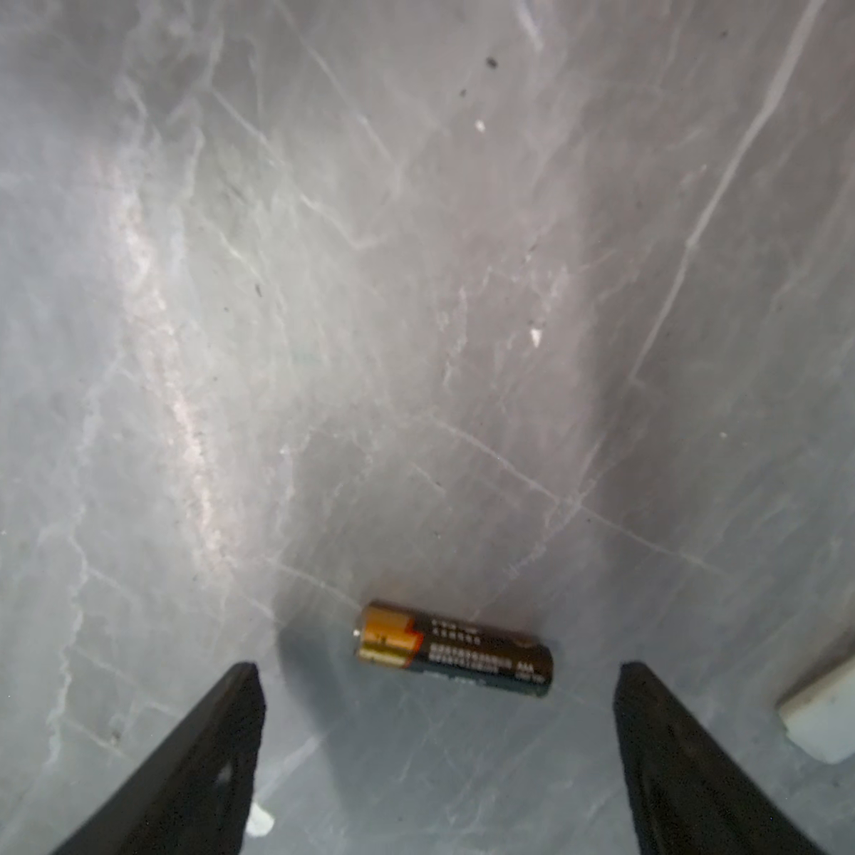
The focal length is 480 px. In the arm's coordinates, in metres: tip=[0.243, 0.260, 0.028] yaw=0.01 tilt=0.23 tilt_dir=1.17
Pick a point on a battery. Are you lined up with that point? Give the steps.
Battery: pixel (408, 639)
Going straight down, the gripper lands at: (438, 666)
Gap right in the picture ≈ -0.006 m
Gap up in the picture ≈ 0.005 m
Picture right, in the arm's axes = (cos(yaw), sin(yaw)) = (cos(0.01), sin(0.01)) = (1.000, 0.010)
Picture up, in the arm's axes = (-sin(yaw), cos(yaw)) = (-0.010, 1.000)
Move = gap right · picture right + gap up · picture up = -0.006 · (1.000, 0.010) + 0.005 · (-0.010, 1.000) = (-0.006, 0.005) m
New position = tip + move = (0.243, 0.260) + (-0.006, 0.005) = (0.237, 0.265) m
Length of the move = √((-0.006)² + 0.005²) = 0.008 m
Lined up (within 0.02 m)? 0.008 < 0.02, so yes
